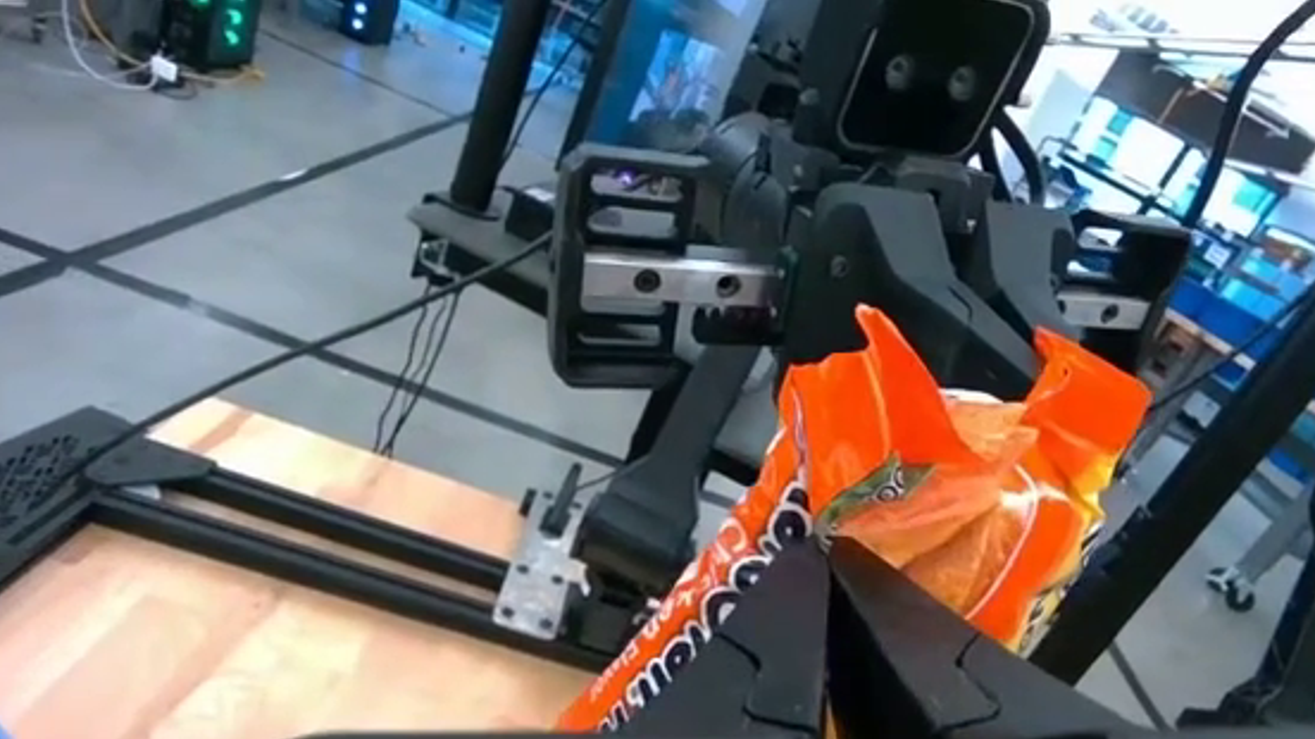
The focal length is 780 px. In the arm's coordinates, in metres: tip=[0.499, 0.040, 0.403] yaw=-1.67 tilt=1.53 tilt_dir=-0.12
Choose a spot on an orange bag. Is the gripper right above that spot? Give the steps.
Orange bag: at (930, 506)
Going straight down, the gripper lands at: (813, 562)
Error right in the image ≈ 0.010 m
Error up in the image ≈ -0.002 m
Image right, in the arm's axes = (cos(yaw), sin(yaw)) = (cos(-1.67), sin(-1.67)) = (-0.099, -0.995)
Image up, in the arm's axes = (-sin(yaw), cos(yaw)) = (0.995, -0.099)
Move = error right × image right + error up × image up = 0.010 × (-0.099, -0.995) + (-0.002) × (0.995, -0.099) = (-0.003, -0.010) m
Goal = tip + move = (0.499, 0.040) + (-0.003, -0.010) = (0.496, 0.030) m
Distance to move = √((-0.003)² + (-0.010)²) = 0.010 m
Lined up (within 0.02 m)? 0.010 < 0.02, so yes
